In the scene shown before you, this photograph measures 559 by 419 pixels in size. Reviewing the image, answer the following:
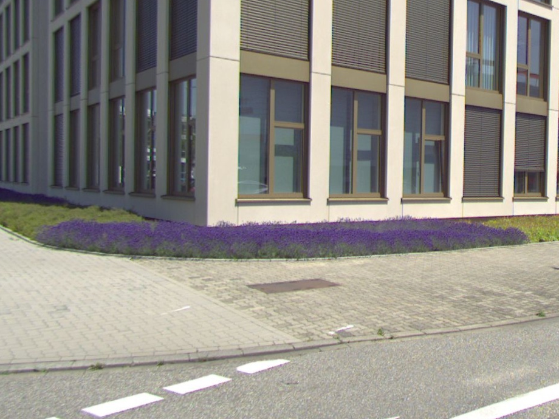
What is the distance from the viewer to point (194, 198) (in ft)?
49.9

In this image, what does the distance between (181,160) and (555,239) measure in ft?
34.5

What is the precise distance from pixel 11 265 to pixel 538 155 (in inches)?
699

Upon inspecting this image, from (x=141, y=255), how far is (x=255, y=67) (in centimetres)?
596

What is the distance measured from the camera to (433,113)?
1898 centimetres

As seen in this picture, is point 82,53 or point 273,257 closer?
point 273,257

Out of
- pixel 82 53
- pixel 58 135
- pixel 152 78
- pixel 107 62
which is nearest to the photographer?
pixel 152 78

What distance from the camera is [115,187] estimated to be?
70.1 feet

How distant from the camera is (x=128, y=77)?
762 inches

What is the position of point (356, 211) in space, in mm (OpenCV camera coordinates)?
(2192, 47, 16824)

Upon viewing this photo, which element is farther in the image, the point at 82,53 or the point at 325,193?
the point at 82,53

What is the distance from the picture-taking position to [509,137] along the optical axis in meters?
20.1

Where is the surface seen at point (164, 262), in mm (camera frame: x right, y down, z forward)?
(-1917, 863, 10858)

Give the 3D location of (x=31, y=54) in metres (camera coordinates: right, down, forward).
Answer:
(-12.02, -7.41, 32.04)

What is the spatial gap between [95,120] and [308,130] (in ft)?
36.5

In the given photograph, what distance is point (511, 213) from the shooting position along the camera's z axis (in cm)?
2038

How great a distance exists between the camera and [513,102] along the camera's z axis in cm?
2015

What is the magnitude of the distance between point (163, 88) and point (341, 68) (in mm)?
4820

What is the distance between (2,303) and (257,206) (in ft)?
25.7

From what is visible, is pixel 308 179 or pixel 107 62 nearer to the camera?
pixel 308 179

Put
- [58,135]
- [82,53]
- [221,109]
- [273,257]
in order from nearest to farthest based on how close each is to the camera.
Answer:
[273,257] < [221,109] < [82,53] < [58,135]

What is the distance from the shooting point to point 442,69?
1851cm

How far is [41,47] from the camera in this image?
32.2 meters
